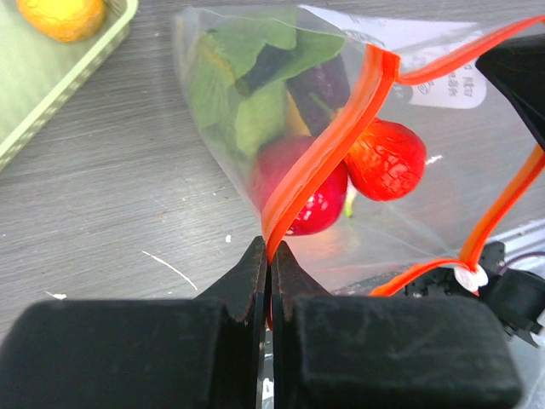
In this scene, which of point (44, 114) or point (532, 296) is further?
point (532, 296)

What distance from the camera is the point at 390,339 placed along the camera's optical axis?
0.106 feet

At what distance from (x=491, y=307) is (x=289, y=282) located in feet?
1.498

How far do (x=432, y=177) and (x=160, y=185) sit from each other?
0.378m

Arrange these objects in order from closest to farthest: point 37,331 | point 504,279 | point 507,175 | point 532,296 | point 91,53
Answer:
1. point 37,331
2. point 91,53
3. point 532,296
4. point 504,279
5. point 507,175

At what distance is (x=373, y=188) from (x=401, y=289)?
344 millimetres

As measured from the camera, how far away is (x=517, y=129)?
1.702 feet

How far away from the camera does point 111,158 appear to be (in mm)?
339

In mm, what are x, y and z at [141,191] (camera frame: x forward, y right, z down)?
(356, -140, -16)

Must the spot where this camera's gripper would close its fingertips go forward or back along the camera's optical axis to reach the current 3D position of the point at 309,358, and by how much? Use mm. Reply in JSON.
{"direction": "back", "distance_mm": 116}

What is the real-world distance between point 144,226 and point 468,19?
1.616ft

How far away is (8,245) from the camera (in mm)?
327

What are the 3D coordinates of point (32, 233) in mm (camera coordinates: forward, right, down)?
(331, -241, 28)

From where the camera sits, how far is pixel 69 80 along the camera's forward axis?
0.244 m

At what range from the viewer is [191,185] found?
1.222 feet

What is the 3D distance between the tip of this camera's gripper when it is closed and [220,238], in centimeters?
25.6

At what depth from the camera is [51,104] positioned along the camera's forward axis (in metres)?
0.246

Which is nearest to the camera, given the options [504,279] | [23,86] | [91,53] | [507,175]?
[91,53]

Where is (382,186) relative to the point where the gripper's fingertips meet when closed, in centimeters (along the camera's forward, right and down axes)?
(7.0, 7.5, -3.0)

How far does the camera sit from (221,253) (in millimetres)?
403

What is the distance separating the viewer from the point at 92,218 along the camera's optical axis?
13.63 inches

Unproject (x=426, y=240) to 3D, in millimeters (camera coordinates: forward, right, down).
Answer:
(517, 238, 54)

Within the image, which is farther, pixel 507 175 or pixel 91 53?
pixel 507 175

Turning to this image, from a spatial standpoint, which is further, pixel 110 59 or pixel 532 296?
pixel 532 296

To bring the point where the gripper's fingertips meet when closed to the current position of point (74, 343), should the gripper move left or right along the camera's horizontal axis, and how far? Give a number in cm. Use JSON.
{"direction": "left", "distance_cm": 1.7}

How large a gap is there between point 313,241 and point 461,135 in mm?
270

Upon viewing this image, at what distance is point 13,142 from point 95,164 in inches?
3.83
